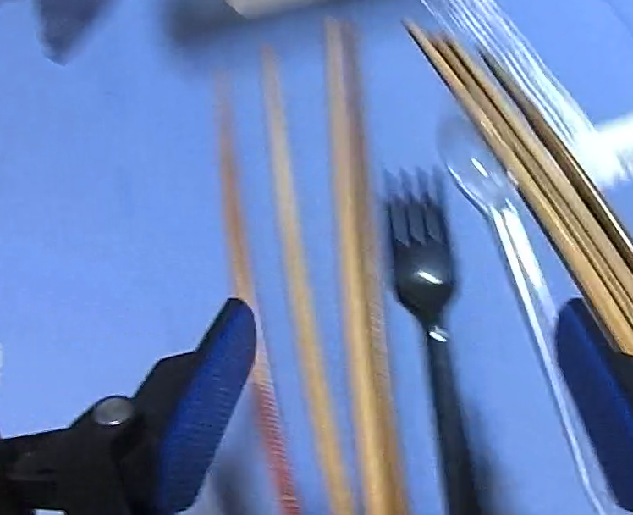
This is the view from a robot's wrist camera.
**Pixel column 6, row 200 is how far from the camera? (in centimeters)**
22.5

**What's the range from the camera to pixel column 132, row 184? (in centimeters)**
22.3

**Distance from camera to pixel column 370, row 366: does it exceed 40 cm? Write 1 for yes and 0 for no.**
0

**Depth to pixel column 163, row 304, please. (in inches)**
8.0

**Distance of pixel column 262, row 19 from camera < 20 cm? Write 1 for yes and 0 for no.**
0

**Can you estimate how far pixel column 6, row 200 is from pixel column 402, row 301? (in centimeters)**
19.4

